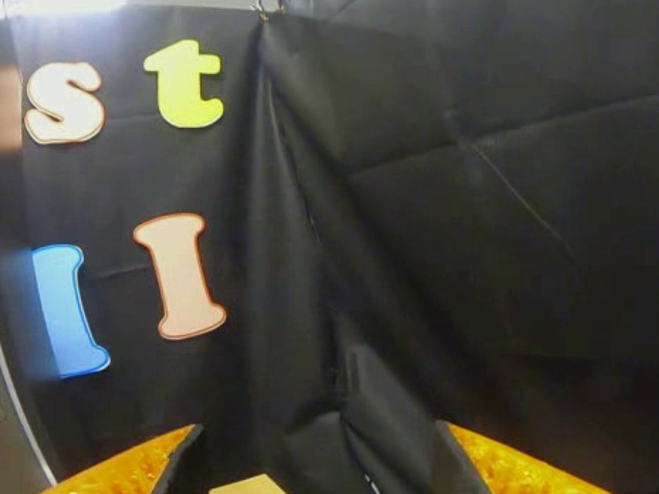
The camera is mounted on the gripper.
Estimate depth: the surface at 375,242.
Roughly 0.899m.
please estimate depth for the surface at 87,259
Roughly 0.876m.
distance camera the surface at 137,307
Roughly 0.930m.
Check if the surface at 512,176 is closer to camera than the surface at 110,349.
Yes.
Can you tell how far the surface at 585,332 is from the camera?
Roughly 0.547m.
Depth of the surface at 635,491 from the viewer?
Roughly 0.501m.
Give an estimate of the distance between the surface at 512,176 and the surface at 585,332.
Roughly 0.268m.
